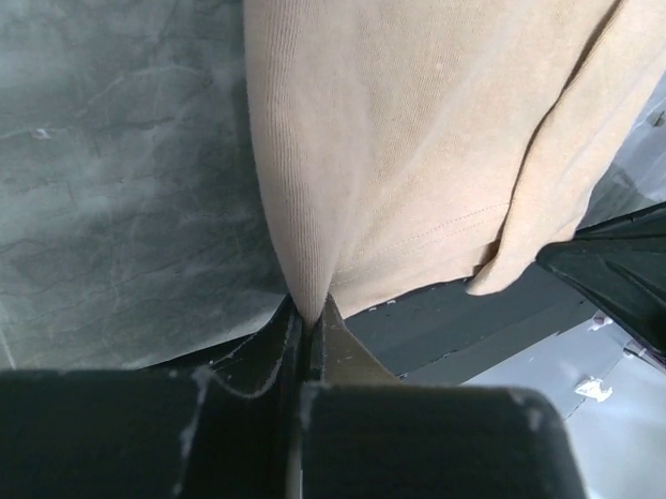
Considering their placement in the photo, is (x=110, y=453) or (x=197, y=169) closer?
(x=110, y=453)

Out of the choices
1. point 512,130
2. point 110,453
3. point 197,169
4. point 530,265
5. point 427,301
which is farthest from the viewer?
point 530,265

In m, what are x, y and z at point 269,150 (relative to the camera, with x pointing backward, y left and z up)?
(-0.106, 0.016, 0.025)

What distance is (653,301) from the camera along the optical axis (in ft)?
0.72

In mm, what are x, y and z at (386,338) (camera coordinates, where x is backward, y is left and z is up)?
(-208, -26, -44)

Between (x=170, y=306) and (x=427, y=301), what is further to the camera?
(x=427, y=301)

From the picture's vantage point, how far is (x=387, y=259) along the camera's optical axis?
0.525ft

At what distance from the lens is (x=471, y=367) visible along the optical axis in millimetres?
303

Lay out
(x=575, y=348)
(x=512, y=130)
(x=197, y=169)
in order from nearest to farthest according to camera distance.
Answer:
(x=197, y=169) < (x=512, y=130) < (x=575, y=348)

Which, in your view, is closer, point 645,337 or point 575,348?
point 645,337

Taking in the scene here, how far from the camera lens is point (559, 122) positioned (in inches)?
6.68

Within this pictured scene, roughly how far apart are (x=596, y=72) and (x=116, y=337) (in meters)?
0.20

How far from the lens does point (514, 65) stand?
143mm

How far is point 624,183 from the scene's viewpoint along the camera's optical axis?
10.53 inches

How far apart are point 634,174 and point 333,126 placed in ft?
0.81

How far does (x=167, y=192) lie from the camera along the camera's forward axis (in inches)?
4.15

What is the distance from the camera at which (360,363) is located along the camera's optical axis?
0.274 feet

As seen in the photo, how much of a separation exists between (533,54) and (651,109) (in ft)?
0.43

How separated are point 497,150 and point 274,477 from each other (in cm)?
14.3

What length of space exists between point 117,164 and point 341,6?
6.4 centimetres

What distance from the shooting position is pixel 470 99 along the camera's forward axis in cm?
14.1

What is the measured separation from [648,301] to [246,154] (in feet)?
0.74

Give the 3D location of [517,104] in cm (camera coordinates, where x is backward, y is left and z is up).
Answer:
(-15.5, -6.9, 5.4)
